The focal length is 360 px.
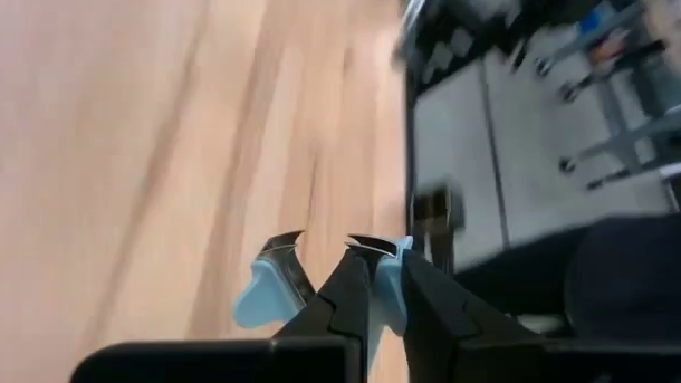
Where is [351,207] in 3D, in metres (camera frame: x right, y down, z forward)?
(0.009, 0.014, 0.323)

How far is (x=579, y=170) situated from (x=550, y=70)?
1.12 metres

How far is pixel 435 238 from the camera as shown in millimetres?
331

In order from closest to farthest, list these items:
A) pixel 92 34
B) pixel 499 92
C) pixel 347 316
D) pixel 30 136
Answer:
pixel 347 316 < pixel 30 136 < pixel 92 34 < pixel 499 92

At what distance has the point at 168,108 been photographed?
0.25 m

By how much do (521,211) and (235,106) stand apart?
96.75 inches

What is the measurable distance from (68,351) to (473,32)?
0.69 metres

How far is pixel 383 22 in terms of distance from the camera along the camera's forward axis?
0.47m

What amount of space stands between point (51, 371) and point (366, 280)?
17.8 centimetres

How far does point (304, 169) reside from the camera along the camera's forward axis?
307 mm

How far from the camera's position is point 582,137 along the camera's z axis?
3.67 m

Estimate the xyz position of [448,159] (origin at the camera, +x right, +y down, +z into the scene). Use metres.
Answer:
(0.612, -0.183, 2.051)

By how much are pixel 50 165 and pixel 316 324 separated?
0.21 metres

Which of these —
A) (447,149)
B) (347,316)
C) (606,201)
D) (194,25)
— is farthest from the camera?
(606,201)

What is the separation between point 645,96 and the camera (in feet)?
10.28

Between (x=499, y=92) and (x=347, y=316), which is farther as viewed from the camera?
(x=499, y=92)

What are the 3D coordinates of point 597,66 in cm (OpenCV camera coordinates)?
(242.0, -117.7, 335.2)

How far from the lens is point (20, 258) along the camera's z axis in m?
0.18

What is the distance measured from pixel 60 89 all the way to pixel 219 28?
135 mm

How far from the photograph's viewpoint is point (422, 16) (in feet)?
2.03

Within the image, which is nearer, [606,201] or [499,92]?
[499,92]

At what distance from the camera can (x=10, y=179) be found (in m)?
0.19

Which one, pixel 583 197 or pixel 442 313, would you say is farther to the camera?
pixel 583 197
